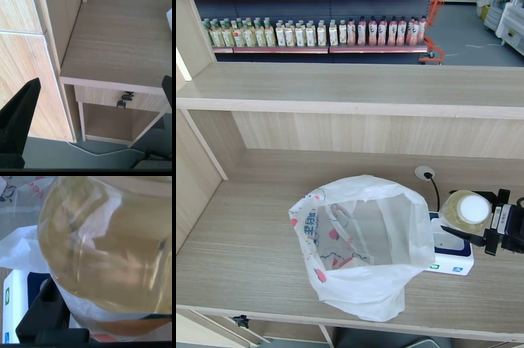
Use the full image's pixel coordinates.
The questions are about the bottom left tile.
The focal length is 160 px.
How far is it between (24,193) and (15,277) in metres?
0.16

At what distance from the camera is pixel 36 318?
0.07 meters

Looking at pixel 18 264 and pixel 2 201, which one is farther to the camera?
pixel 2 201

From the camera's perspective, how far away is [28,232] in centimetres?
16.1

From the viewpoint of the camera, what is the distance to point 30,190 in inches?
10.55

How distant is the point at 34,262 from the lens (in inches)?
5.92

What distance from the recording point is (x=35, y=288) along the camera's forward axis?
0.17 meters

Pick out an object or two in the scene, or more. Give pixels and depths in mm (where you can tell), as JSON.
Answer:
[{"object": "bottle", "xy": [141, 247]}, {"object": "scanner", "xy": [21, 305], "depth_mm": 156}]

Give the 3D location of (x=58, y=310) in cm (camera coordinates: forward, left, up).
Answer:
(7.6, 1.3, -2.3)

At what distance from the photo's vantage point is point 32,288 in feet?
0.55

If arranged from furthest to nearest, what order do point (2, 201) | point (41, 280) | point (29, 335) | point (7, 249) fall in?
point (2, 201), point (41, 280), point (7, 249), point (29, 335)

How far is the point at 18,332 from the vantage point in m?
0.07

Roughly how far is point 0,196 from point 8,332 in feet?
0.60

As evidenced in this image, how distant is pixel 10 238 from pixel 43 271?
1.64 inches

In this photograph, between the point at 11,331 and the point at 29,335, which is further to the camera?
the point at 11,331

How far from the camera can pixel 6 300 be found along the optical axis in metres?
0.18

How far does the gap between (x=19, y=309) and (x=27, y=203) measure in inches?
7.03

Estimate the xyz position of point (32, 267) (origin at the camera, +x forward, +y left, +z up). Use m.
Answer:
(0.149, 0.049, -0.005)
